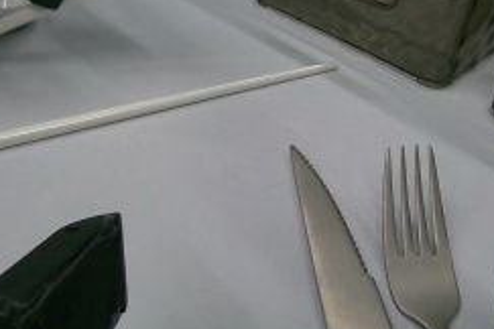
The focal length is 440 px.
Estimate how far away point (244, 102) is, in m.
0.226
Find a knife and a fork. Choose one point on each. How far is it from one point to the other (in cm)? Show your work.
Knife: pixel (352, 309), depth ≈ 14.8 cm
Fork: pixel (419, 267), depth ≈ 15.7 cm
Gap in the image plane ≈ 2.9 cm
Depth gap = 15.7 - 14.8 = 0.9 cm
Total distance = sqrt(gap in the image plane^2 + depth gap^2) = sqrt(2.9^2 + 0.9^2) = 3.0 cm
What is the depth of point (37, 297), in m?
0.060
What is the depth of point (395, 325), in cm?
14.5
